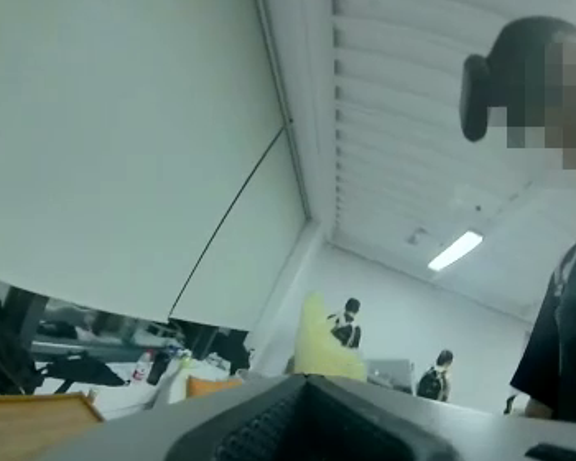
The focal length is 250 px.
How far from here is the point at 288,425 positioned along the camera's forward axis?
0.270 ft

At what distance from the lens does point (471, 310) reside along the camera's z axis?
3.287m

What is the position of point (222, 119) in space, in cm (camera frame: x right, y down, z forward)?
(-37.8, -64.8, 138.3)

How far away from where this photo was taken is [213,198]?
1.560 m

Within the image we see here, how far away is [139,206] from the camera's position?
1081 mm

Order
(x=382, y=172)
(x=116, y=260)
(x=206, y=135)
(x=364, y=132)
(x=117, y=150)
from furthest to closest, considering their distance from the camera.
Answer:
(x=382, y=172) → (x=364, y=132) → (x=206, y=135) → (x=116, y=260) → (x=117, y=150)

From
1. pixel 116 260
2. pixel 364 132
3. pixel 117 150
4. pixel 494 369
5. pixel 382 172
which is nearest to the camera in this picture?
pixel 117 150

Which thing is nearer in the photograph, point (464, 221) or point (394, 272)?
point (464, 221)

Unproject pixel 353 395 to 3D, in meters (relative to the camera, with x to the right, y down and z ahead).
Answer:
(0.023, 0.060, 0.077)

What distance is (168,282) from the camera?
1.410 m

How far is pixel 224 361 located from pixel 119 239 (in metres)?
1.788

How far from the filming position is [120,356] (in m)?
1.302

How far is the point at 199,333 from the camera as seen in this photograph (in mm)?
2226

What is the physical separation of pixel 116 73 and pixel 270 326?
2915 millimetres

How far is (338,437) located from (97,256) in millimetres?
1214

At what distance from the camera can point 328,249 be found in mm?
4127

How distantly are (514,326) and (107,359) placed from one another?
17.154 feet

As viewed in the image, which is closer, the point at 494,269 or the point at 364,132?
the point at 364,132

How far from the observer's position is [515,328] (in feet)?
9.817

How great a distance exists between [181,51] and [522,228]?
9.889 feet

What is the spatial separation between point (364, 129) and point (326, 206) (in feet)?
4.135

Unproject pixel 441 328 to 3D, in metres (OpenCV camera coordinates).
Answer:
(2.388, 1.491, 3.266)

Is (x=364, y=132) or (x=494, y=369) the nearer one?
(x=364, y=132)
